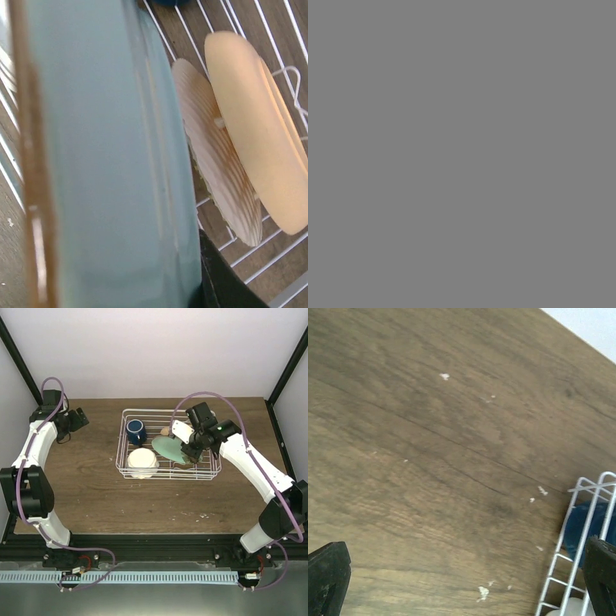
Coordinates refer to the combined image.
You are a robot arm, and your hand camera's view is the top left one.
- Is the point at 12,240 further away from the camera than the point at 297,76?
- no
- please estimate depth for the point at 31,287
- about 26.1 cm
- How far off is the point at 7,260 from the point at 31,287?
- about 3.7 cm
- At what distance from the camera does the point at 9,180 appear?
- about 25.7 cm
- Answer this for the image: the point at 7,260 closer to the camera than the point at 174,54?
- yes
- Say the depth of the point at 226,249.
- about 31.9 cm
